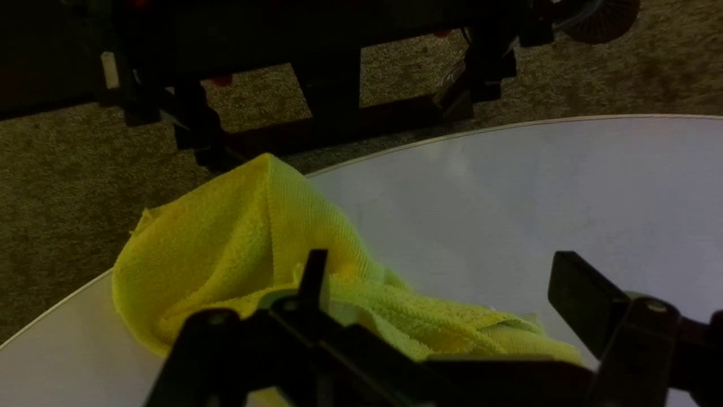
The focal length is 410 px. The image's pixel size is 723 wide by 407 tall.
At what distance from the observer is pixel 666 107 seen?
981mm

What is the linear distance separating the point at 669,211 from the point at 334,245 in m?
0.220

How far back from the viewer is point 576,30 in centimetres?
98.4

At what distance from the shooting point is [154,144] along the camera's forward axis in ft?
3.155

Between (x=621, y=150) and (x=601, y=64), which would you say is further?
(x=601, y=64)

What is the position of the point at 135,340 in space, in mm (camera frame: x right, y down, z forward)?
(-146, 87, 266)

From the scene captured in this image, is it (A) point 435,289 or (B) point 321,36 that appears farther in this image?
(A) point 435,289

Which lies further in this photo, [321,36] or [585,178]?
[585,178]

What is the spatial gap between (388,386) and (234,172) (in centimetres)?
21.6

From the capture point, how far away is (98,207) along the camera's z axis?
0.951 meters

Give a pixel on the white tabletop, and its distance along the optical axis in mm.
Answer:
(508, 197), 270 mm

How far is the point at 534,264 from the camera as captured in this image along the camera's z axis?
0.887 ft

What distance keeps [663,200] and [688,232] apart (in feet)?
0.086

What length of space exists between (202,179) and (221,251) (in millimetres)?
747

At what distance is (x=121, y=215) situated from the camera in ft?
3.107

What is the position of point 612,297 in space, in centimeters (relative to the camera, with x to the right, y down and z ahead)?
(7.5, 2.8, 12.4)

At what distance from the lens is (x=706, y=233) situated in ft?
0.893

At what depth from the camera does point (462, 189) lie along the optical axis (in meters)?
0.269
